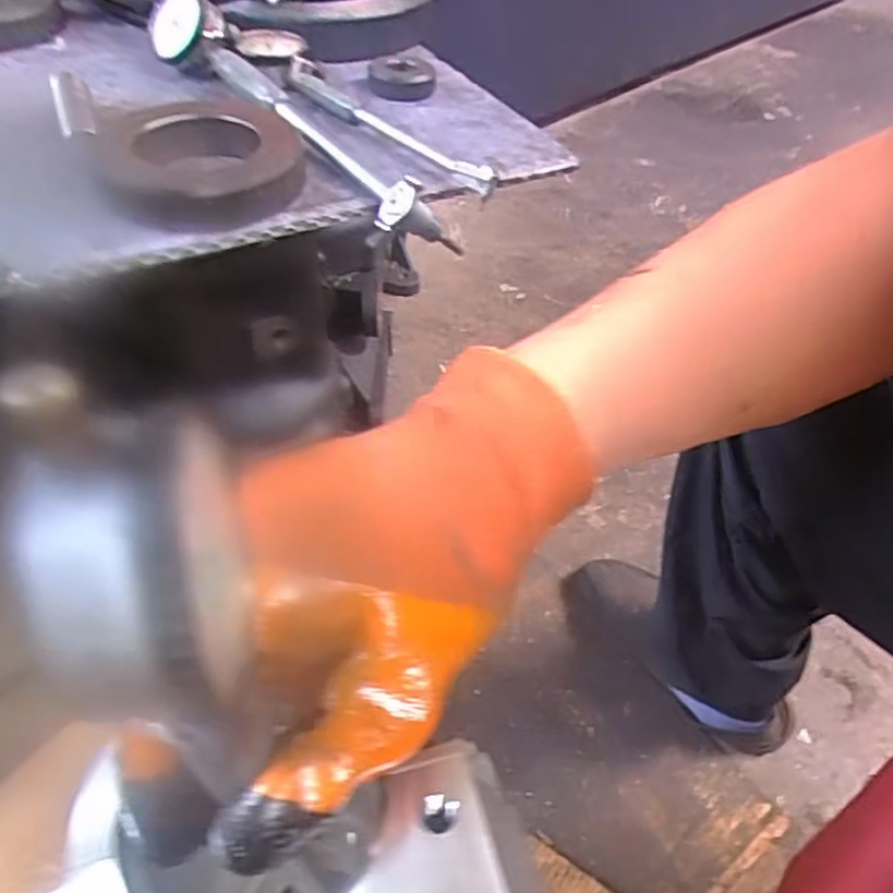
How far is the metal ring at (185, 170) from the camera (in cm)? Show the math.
Edges: (95, 173), (305, 151)
Actual span ≈ 12.7 cm
Span in the image = √((305 − 95)² + (173 − 151)²) = 211 px
Focal length ≈ 720 px
Depth = focal length × actual span ÷ span in the image = 720 × 12.7 ÷ 211 = 43.3 cm
